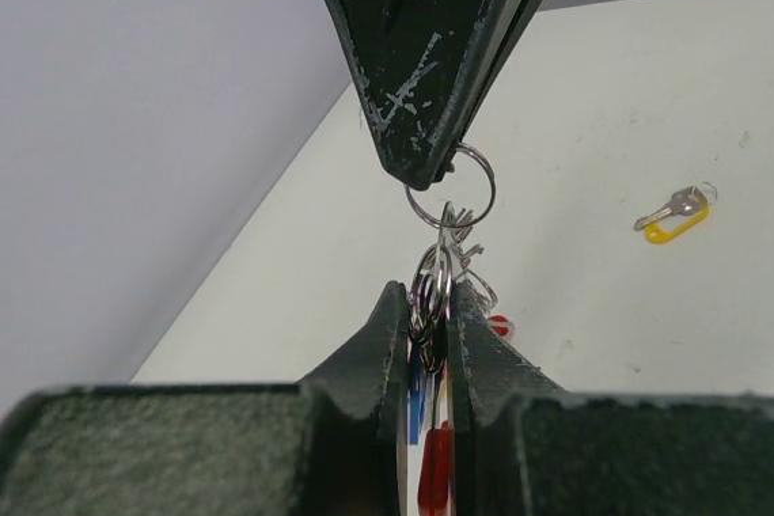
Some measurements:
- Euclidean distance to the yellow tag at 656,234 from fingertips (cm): 29
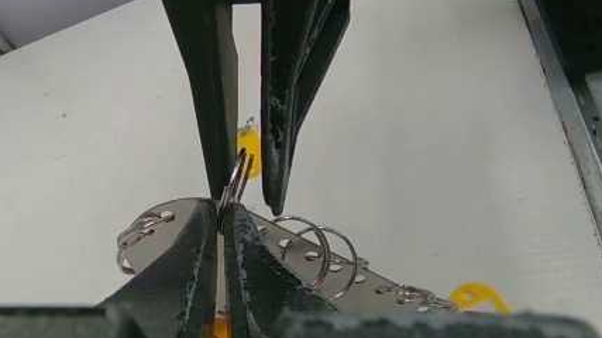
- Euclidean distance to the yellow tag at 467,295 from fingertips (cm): 17
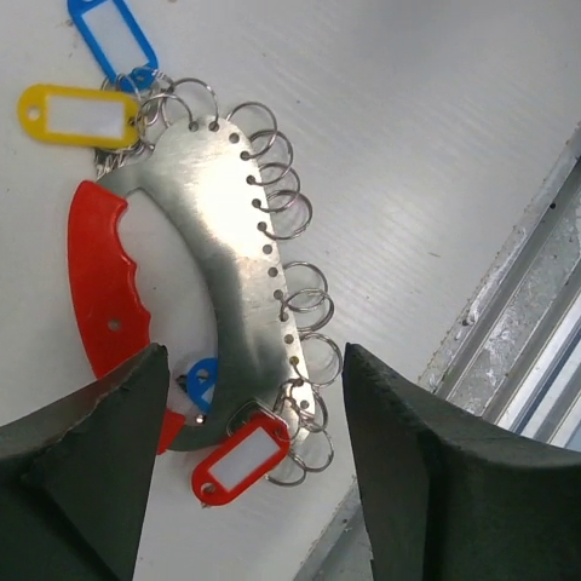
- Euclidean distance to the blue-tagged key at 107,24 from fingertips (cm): 15
